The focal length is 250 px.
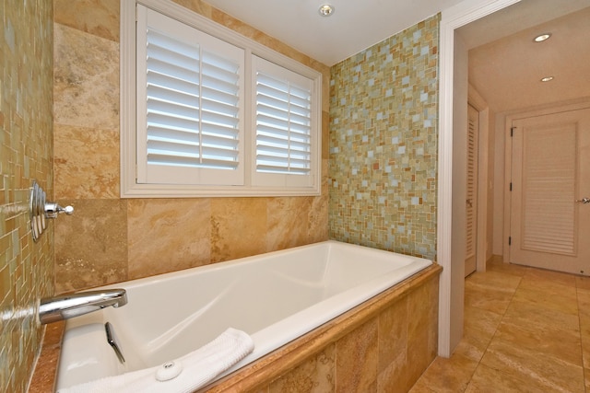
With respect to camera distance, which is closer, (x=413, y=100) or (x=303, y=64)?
(x=413, y=100)

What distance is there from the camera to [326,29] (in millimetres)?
1758

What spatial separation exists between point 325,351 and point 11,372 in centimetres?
73

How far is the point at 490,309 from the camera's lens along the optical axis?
2.18 metres

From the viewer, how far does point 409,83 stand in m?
1.73

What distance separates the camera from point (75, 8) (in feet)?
3.69

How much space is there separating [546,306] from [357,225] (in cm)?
183

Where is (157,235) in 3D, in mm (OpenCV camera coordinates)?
(-737, 207, 1360)

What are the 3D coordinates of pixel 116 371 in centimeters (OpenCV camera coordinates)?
(-48, 47, 69)

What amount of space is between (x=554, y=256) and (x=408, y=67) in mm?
3317

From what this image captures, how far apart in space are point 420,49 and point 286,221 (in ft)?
4.94

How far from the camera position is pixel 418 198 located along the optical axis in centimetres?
170

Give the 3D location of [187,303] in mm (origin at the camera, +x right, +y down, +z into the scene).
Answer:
(-533, 531, 1264)

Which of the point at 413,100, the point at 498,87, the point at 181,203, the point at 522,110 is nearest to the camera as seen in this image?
the point at 181,203

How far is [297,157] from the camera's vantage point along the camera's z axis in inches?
81.1

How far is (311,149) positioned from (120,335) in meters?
1.71

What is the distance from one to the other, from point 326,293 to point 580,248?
3.36m

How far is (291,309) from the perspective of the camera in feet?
5.43

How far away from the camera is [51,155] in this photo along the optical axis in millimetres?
1009

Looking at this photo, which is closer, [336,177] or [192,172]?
[192,172]

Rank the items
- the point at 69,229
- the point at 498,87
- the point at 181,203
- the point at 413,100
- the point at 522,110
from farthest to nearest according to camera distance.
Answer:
1. the point at 522,110
2. the point at 498,87
3. the point at 413,100
4. the point at 181,203
5. the point at 69,229

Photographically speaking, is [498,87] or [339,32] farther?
[498,87]

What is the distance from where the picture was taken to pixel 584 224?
300 centimetres
